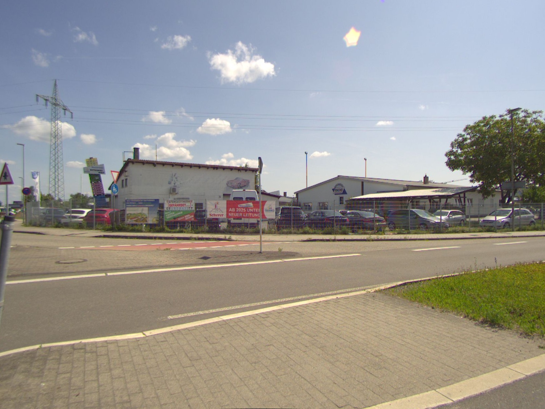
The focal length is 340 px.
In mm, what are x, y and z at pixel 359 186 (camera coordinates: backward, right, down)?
(-46722, 12014, -2305)

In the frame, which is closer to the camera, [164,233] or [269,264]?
[269,264]

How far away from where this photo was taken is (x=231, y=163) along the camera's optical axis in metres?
36.8

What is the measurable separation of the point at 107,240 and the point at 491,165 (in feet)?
114

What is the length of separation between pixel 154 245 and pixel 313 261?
5.97 meters

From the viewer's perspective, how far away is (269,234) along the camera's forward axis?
1789 cm

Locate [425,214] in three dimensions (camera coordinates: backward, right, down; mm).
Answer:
(-21811, 9777, 626)

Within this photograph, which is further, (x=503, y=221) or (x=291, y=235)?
(x=503, y=221)

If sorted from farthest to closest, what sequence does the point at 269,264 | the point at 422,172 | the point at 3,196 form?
the point at 422,172 → the point at 3,196 → the point at 269,264

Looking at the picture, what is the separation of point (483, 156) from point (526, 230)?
589 inches

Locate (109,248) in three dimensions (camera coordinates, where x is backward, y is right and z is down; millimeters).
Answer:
(-10884, -5377, 1383)

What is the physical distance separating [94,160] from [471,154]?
141 feet

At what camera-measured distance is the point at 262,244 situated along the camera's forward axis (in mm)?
12858

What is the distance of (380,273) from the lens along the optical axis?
758 cm

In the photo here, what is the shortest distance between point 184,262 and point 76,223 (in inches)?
651

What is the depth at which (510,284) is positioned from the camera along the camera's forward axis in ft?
19.9

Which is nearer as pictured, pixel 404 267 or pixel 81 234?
pixel 404 267

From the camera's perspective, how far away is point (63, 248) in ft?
34.6

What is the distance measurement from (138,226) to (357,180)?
111 ft

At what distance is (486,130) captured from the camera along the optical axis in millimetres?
36166

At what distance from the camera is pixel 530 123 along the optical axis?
3252 centimetres

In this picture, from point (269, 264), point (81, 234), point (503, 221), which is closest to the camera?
point (269, 264)

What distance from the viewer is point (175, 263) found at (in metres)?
8.38
